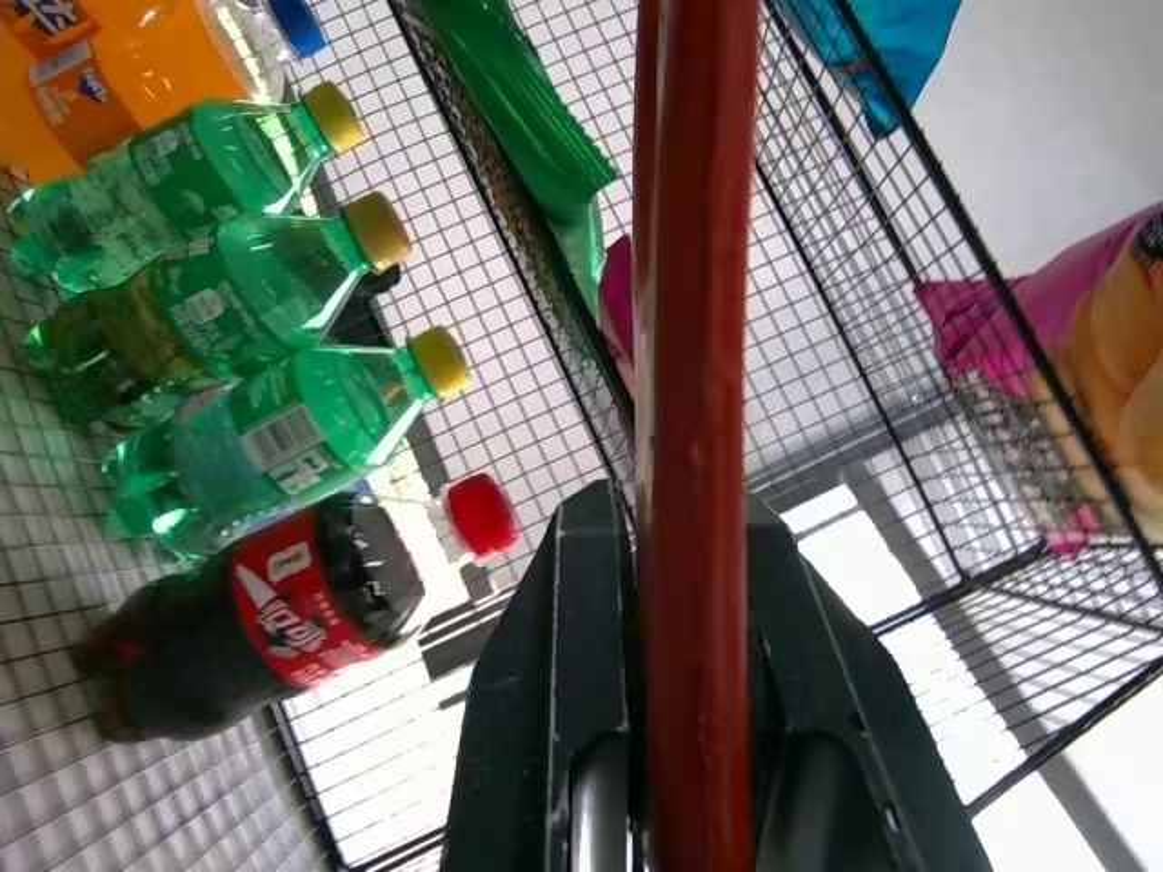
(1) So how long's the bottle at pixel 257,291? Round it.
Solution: 15 centimeters
